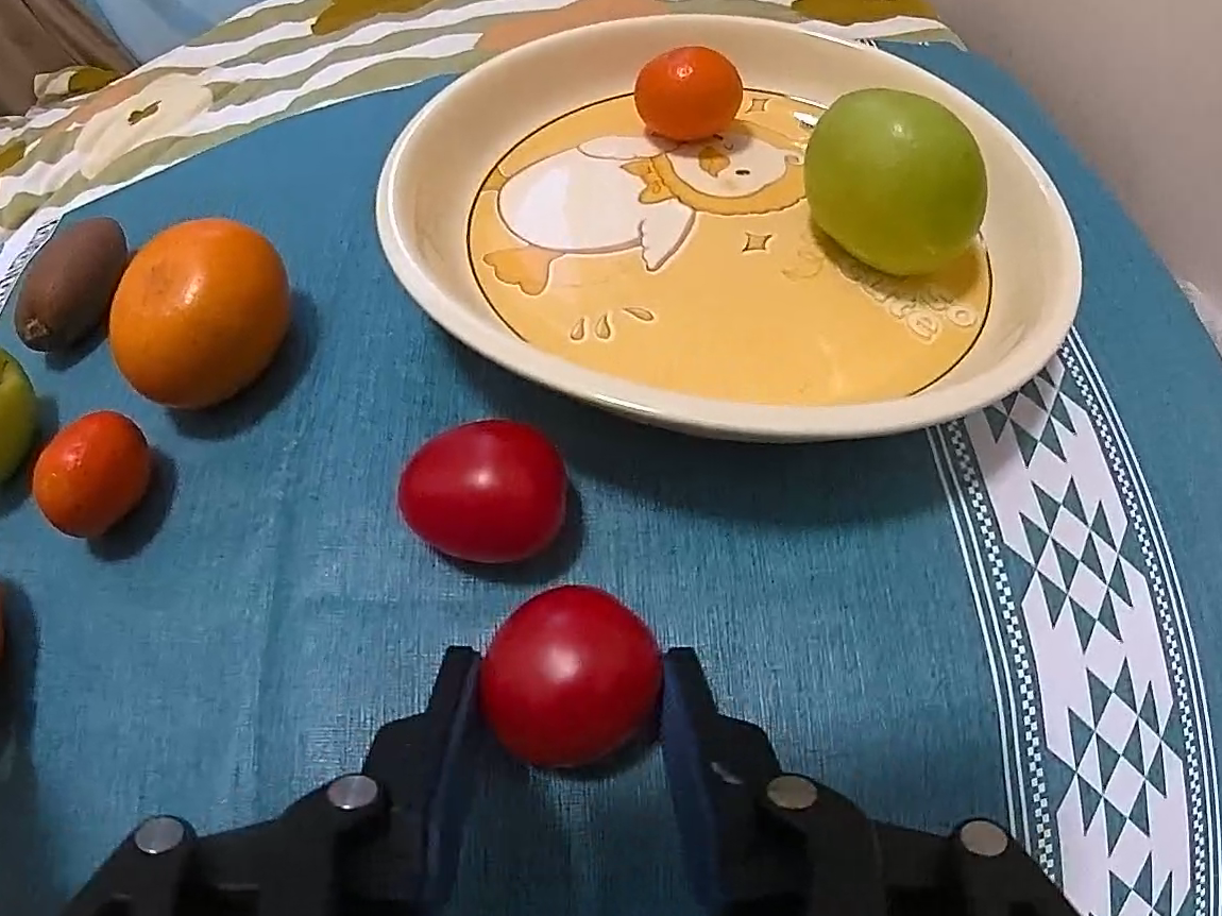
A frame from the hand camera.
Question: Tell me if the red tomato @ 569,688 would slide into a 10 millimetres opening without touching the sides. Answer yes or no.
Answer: no

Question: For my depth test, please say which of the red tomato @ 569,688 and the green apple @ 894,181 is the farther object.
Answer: green apple

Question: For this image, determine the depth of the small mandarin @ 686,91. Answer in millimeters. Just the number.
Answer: 176

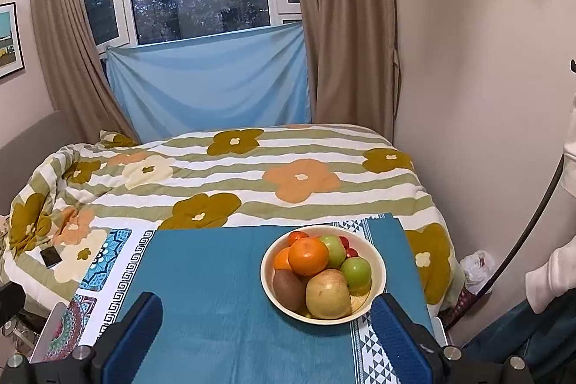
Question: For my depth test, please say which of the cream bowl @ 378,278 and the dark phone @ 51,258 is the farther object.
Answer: dark phone

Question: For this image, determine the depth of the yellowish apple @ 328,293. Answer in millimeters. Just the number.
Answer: 329

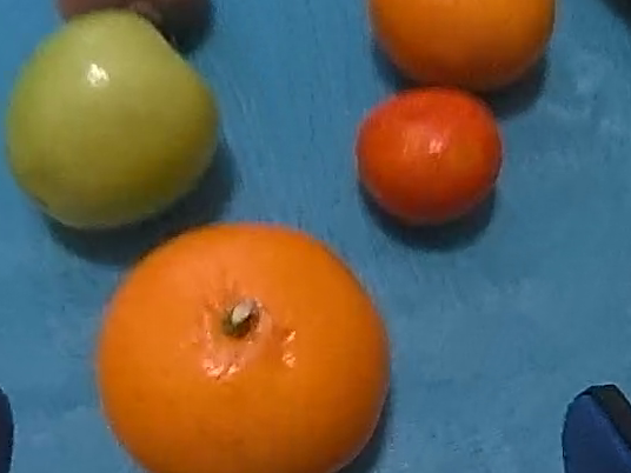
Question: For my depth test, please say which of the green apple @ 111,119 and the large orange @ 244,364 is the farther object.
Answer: green apple

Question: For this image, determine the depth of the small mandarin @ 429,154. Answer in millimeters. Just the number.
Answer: 176

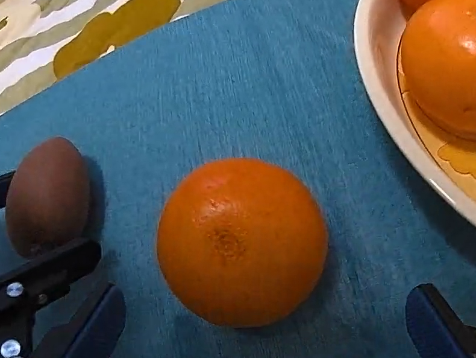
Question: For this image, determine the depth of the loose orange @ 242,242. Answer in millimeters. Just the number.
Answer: 107

